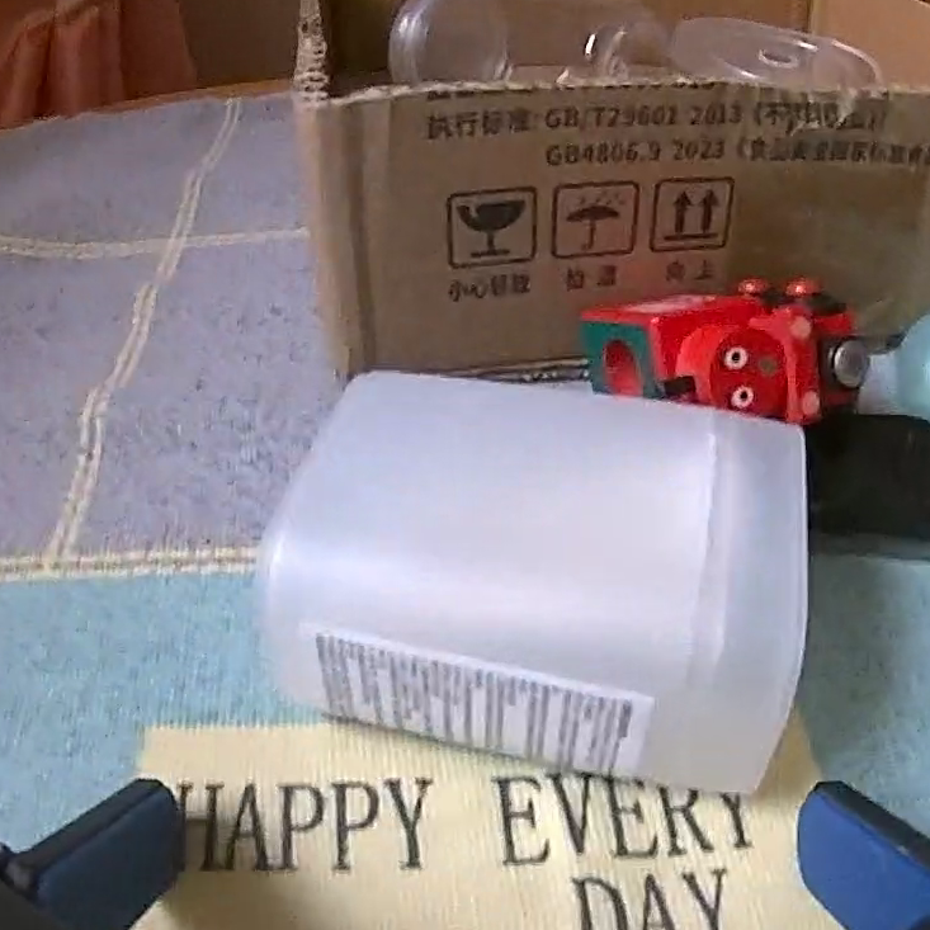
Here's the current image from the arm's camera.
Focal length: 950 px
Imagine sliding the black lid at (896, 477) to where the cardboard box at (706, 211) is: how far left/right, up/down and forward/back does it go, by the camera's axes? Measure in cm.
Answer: Left by 3.9 cm, up by 6.4 cm and forward by 1.3 cm.
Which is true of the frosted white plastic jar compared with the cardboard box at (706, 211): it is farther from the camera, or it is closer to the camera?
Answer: Closer.
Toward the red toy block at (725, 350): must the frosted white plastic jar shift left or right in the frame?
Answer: Right.
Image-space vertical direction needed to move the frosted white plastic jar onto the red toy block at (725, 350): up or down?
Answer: Up.
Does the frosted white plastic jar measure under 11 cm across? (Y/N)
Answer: Y.
